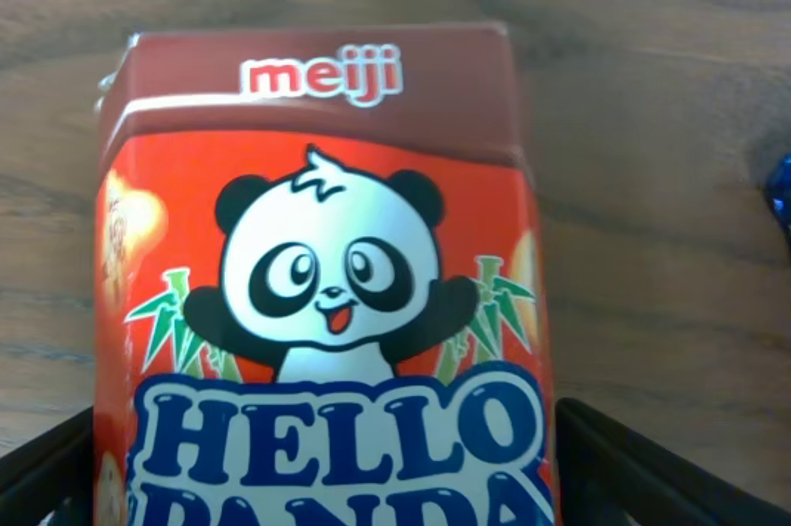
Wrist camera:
**How close are the fingertips to the red snack box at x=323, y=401, distance-wise (inches)? Leave out the unit.**
1.4

